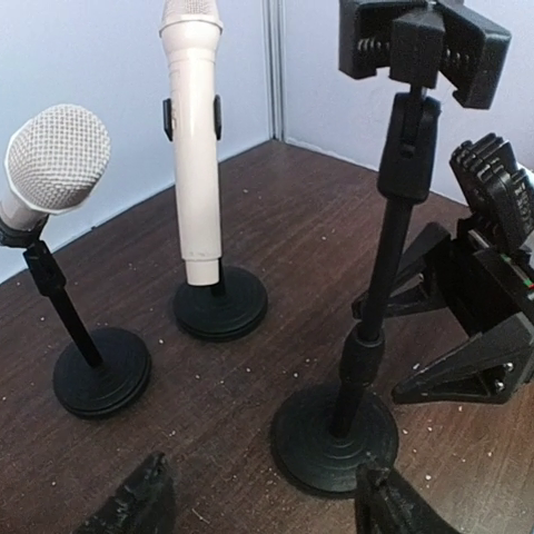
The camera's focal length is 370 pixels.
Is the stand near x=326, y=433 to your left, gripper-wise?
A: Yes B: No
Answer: B
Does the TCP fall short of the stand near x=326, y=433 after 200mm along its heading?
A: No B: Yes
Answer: A
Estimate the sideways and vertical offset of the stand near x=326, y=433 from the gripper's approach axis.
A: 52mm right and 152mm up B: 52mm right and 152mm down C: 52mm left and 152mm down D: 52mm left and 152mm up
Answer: B
